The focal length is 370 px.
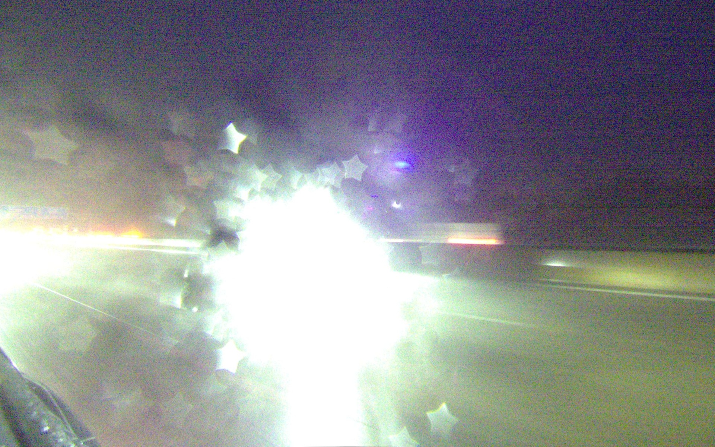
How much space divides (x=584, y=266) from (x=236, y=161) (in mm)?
9047

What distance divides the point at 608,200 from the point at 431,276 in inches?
1141

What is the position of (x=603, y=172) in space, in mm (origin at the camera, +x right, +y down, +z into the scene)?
(21202, -4065, 31271)

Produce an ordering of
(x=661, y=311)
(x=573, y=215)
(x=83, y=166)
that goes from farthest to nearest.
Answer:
(x=573, y=215) > (x=661, y=311) > (x=83, y=166)

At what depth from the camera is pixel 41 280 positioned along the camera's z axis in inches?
455

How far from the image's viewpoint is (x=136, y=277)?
11.9 m

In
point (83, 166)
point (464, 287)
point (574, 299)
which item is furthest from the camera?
point (464, 287)

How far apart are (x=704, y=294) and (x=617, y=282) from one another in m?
1.45

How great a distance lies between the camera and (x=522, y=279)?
977 centimetres

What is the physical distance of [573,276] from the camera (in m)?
9.12

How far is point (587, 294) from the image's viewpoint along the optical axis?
8.17 meters

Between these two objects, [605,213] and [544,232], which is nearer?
[544,232]

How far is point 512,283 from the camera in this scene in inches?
384

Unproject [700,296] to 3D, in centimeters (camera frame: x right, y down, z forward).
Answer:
(703, 145, 750)

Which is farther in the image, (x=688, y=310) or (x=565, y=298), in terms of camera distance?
(x=565, y=298)

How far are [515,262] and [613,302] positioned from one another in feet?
10.3

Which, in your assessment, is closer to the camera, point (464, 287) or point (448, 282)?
point (448, 282)

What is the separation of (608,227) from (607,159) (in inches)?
225

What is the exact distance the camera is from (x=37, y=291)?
367 inches

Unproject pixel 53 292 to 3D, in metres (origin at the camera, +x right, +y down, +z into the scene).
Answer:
(-7.30, 1.68, 9.08)

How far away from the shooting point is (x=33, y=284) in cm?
1061

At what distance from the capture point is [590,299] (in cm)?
739

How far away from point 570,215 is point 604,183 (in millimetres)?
3746
